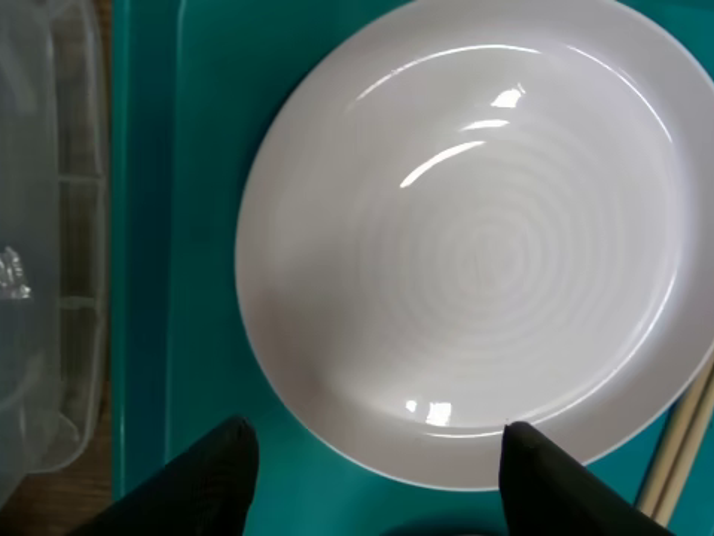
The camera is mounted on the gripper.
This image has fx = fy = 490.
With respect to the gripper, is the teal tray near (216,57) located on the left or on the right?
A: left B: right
A
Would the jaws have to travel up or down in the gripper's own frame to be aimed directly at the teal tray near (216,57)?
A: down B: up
B
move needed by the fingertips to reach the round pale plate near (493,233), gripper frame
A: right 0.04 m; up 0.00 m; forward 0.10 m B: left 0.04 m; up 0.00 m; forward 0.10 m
A
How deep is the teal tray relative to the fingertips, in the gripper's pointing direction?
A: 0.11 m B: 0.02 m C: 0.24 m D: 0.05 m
A
